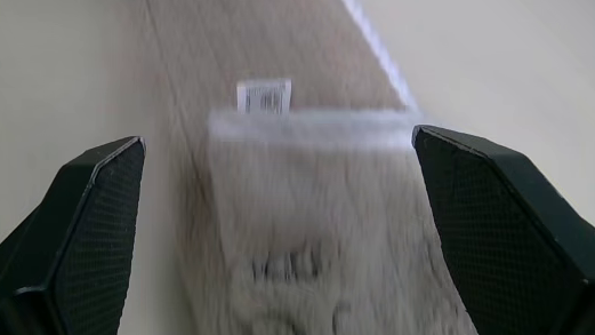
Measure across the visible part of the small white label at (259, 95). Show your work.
True size ≈ 2.0 cm
Edge pixels: (236, 95), (290, 95)
Size in the image = 290 − 236 = 54 px
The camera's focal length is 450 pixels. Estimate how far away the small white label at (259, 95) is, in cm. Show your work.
Depth = focal length × true size / size in the image = 450 × 2.0 / 54 = 16.7 cm
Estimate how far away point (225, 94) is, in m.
0.17
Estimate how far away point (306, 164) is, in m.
0.14
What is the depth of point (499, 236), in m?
0.07
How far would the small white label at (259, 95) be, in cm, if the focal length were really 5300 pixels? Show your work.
Depth = focal length × true size / size in the image = 5300 × 2.0 / 54 = 196.3 cm
